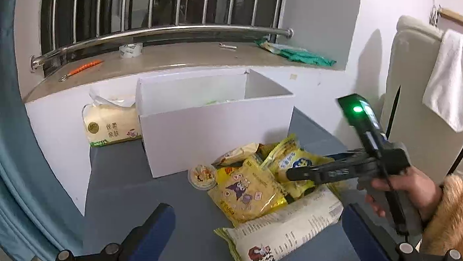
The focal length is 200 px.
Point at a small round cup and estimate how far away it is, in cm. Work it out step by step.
Location: (202, 176)
Edges: (187, 177), (215, 177)
Size in the image = 215 - 187 = 28 px
Actual size ≈ 4.4 cm
Distance from the camera = focal length × actual size / size in the image = 200 × 4.4 / 28 = 31.4 cm
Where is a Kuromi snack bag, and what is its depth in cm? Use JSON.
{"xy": [248, 193], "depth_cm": 28.0}
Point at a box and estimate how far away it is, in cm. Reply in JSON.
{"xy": [214, 122], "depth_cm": 31.3}
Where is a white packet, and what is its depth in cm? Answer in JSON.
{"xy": [284, 234], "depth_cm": 21.9}
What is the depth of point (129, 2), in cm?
57.9
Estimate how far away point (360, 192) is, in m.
0.35
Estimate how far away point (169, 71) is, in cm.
45.5
